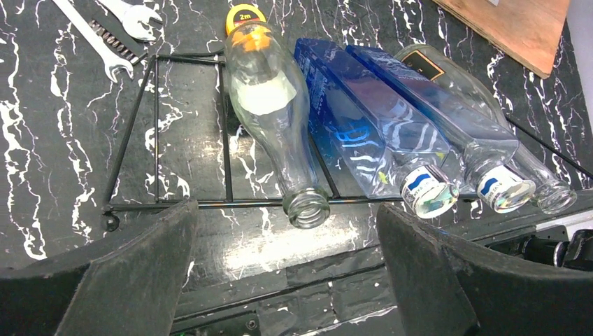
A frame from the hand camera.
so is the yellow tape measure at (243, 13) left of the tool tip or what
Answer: Yes
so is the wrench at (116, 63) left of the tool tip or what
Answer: Yes
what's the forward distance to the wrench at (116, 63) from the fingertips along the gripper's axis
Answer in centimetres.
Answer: 27.1 cm
